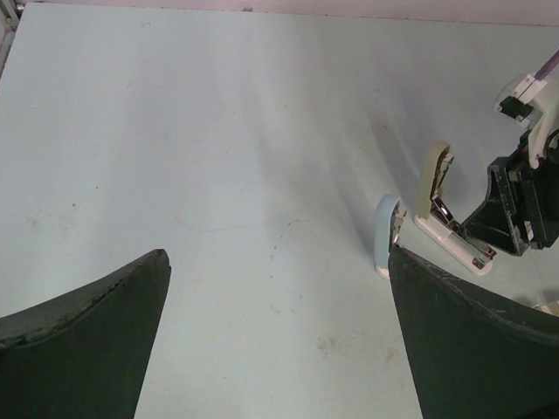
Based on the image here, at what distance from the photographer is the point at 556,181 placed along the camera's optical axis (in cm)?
32.0

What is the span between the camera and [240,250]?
0.424 metres

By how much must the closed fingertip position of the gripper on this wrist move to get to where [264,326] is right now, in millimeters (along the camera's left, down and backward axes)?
(15, 103, -239)

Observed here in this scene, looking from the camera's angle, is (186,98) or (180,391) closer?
(180,391)

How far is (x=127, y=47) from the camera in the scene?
556 mm

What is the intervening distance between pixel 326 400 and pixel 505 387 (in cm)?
32.8

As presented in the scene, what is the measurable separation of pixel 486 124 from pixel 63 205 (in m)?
0.589

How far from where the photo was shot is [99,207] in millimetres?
432

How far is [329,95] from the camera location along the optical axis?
1.814ft

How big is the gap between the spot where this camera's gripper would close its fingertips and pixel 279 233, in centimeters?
29.0

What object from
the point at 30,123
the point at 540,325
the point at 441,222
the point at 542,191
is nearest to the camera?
the point at 540,325

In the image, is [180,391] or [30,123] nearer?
[180,391]

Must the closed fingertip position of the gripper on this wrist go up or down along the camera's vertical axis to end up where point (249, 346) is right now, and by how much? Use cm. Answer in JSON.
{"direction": "down", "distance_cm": 12.0}

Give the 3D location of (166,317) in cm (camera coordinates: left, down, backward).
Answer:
(11.5, 11.0, -38.2)

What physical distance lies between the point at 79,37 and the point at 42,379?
61.5 cm

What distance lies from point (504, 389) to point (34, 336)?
0.294ft

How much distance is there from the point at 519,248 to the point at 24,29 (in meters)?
0.708

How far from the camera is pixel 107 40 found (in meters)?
0.558

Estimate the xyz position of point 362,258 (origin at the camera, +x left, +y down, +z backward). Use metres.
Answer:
(-0.097, 0.057, -0.435)

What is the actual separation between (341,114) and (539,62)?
406 millimetres

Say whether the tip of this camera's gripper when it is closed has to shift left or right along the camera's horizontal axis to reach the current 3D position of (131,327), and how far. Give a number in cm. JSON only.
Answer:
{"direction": "left", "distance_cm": 4.4}

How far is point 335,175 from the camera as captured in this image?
48.7cm

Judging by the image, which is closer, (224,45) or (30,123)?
(30,123)

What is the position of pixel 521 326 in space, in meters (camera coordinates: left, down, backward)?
(-0.047, 0.023, -0.071)

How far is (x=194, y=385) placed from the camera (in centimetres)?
35.5

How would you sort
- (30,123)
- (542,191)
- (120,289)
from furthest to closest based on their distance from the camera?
1. (30,123)
2. (542,191)
3. (120,289)

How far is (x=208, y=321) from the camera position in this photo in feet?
1.260
